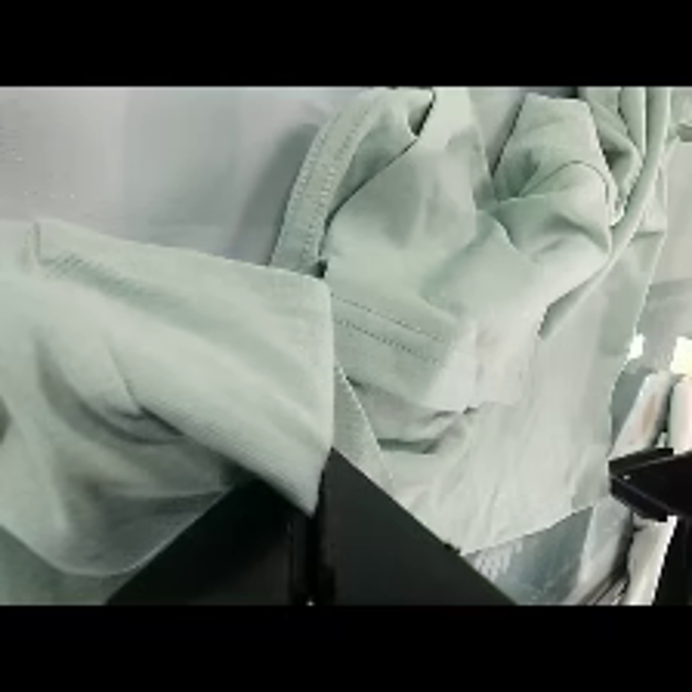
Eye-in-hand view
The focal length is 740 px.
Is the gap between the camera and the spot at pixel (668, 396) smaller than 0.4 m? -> No
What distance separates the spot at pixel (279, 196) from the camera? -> Around 23.9 cm
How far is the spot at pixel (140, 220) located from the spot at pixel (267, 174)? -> Around 5.0 cm
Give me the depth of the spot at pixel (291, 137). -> Around 23.7 cm
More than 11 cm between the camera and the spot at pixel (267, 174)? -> Yes
